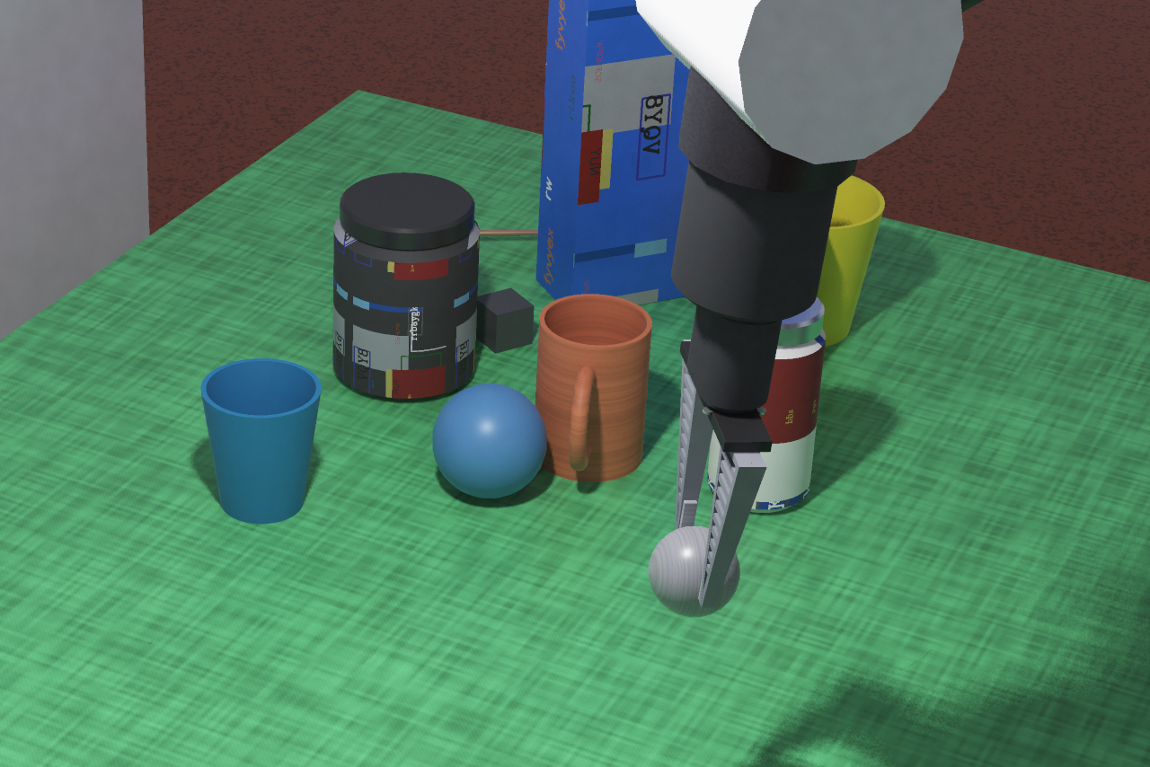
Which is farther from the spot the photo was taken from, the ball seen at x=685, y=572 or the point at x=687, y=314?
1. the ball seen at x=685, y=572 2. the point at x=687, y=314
2.
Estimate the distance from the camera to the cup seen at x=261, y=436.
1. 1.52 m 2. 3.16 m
1.
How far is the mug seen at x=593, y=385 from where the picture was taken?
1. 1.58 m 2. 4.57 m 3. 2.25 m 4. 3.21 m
1.
